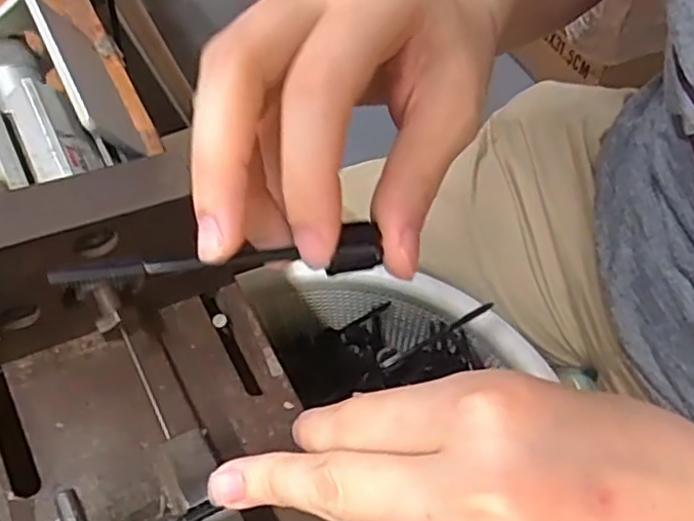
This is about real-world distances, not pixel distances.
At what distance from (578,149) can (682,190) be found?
0.347 feet

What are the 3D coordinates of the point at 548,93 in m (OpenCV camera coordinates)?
(0.143, -0.118, 0.475)

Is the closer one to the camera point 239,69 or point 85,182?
point 239,69

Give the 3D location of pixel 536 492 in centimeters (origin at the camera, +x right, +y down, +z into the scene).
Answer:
(4.0, 4.9, 14.1)

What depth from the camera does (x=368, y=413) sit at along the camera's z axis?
0.578 feet

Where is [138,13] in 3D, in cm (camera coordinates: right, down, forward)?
(-35.7, -42.3, 115.3)

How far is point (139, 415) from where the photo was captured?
0.246 metres

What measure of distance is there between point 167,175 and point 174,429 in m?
0.093

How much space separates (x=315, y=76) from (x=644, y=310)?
27.8 centimetres

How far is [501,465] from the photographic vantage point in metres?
0.143

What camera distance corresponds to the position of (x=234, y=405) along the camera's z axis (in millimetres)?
256

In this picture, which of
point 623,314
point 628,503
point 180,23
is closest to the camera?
point 628,503

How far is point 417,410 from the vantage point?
16.3cm

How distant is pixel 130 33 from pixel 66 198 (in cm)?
106.6

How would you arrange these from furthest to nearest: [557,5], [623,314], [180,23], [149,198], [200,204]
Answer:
[180,23] → [623,314] → [557,5] → [149,198] → [200,204]

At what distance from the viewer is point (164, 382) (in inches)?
10.01

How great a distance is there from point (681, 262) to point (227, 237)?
26.1cm

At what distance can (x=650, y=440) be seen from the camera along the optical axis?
0.159m

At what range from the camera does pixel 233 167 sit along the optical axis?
16.8cm

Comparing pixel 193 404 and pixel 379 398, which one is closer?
pixel 379 398

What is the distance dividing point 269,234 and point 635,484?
113 mm

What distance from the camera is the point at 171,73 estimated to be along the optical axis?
1.266 metres

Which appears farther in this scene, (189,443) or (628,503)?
(189,443)
